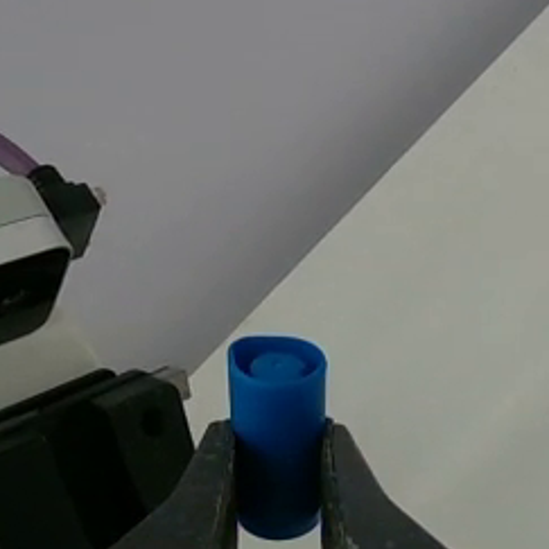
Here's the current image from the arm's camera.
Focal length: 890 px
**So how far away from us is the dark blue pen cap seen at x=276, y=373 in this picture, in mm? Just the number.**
135

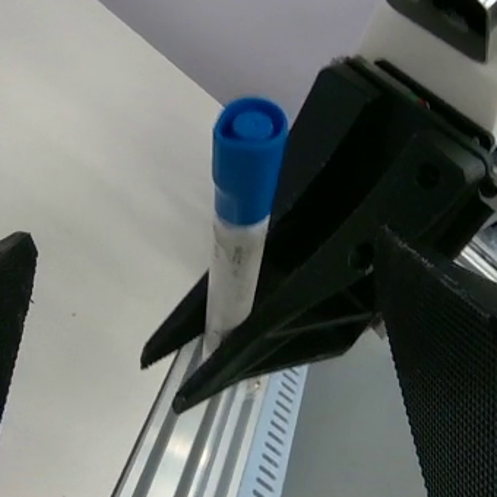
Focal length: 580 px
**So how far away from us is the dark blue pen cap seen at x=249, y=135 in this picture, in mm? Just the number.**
123

